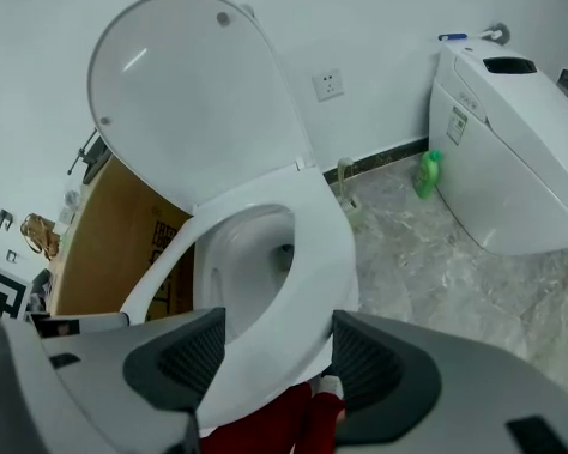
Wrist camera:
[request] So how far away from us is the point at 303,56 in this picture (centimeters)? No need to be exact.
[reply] 37 centimeters
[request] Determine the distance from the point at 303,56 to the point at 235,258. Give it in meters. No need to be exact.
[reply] 0.58 meters
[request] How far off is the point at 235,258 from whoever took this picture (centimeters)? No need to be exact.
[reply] 49 centimeters
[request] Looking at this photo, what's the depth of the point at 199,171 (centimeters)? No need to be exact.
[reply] 36 centimeters
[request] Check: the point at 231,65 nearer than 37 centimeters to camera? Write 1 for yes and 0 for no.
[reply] 1
